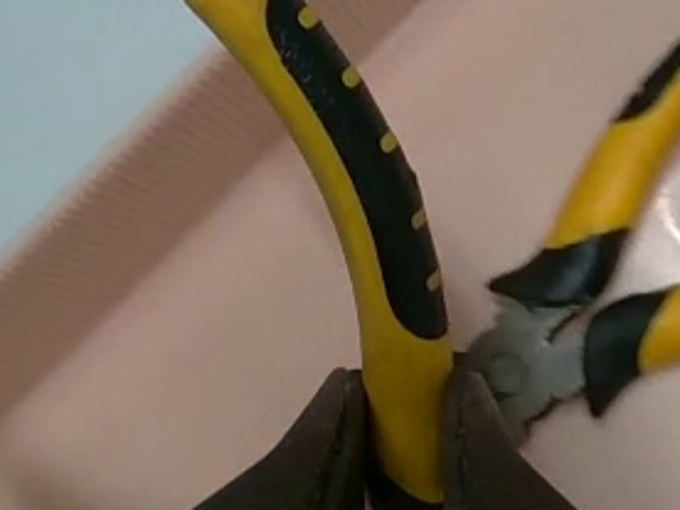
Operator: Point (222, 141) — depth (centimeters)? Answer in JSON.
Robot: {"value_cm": 20.5}
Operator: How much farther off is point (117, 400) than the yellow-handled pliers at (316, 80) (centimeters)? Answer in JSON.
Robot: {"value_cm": 9.9}
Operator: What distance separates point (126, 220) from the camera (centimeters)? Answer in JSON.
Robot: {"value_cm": 20.6}
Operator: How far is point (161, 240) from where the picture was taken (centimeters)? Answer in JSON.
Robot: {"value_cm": 21.7}
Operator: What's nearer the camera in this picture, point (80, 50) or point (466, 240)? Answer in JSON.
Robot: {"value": "point (466, 240)"}
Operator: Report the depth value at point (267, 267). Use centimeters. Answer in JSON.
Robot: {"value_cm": 21.5}
